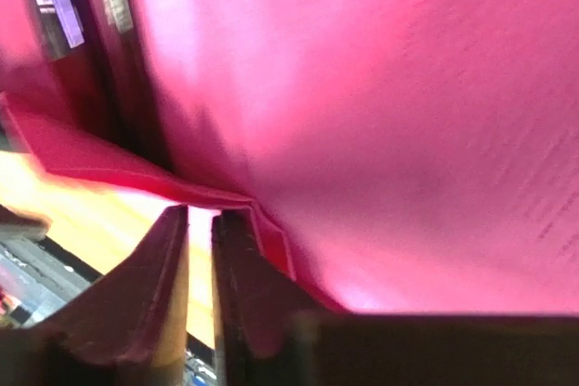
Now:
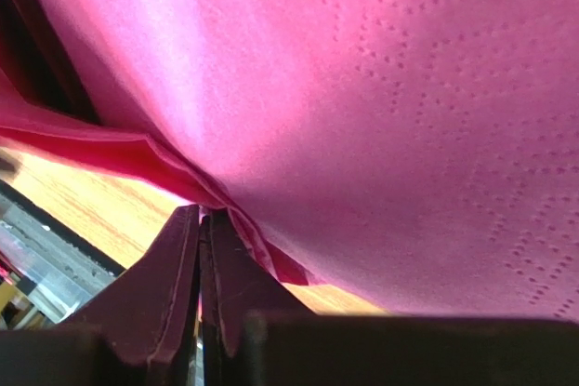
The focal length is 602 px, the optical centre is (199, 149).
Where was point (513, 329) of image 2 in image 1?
on the gripper
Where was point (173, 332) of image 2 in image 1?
on the gripper
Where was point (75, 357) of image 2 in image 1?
on the gripper
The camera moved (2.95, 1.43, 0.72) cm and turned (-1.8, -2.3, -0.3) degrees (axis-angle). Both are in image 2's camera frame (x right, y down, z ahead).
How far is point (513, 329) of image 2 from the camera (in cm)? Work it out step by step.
In image 1: it moves with the camera, so can't triangulate
Depth ≈ 3.4 cm
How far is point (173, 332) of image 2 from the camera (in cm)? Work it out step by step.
In image 1: it moves with the camera, so can't triangulate
Depth ≈ 7.7 cm
